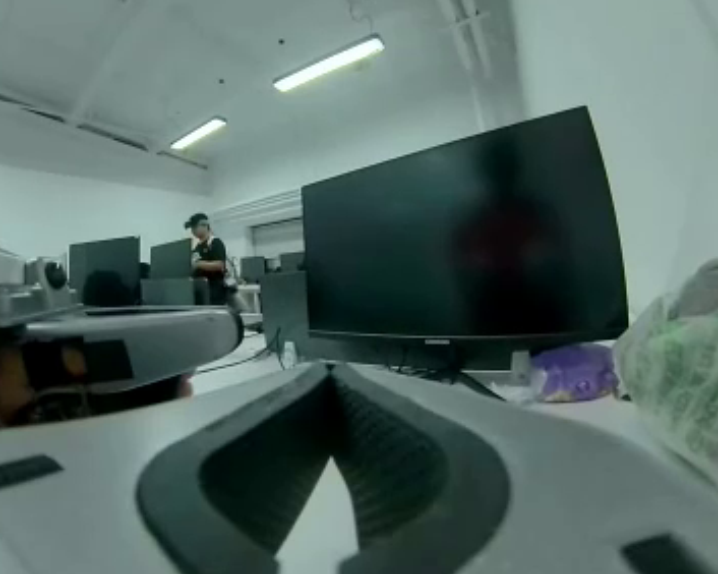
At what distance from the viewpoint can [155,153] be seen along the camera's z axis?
4356 millimetres

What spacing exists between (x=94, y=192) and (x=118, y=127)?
1135 mm

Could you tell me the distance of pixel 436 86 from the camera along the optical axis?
3.254 m

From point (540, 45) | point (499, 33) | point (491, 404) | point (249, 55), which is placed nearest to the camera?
point (491, 404)

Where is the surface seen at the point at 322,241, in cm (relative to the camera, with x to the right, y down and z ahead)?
(-7.7, -9.6, 64.1)

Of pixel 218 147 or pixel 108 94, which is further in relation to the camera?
pixel 218 147

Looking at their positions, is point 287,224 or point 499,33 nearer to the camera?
point 499,33

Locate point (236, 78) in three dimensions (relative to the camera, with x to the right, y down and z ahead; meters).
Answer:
(-1.528, -2.565, 3.059)

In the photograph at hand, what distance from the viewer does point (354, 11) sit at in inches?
87.03

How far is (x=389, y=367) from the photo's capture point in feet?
2.289

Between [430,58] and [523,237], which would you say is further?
[430,58]

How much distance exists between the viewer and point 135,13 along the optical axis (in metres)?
1.678

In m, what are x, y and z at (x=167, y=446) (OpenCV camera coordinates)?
(-0.040, 0.037, 0.059)

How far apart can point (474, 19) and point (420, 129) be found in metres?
1.602

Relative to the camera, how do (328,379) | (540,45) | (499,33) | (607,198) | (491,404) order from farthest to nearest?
(499,33) → (540,45) → (607,198) → (328,379) → (491,404)

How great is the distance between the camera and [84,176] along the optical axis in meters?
3.428

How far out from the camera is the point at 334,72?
312.3 centimetres

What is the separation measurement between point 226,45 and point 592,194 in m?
3.678

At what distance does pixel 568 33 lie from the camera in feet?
2.781

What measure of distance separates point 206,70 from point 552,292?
13.396 feet

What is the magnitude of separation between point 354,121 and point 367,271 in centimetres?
392.0

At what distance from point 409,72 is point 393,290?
374.7 centimetres

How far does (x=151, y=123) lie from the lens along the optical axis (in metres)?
3.707
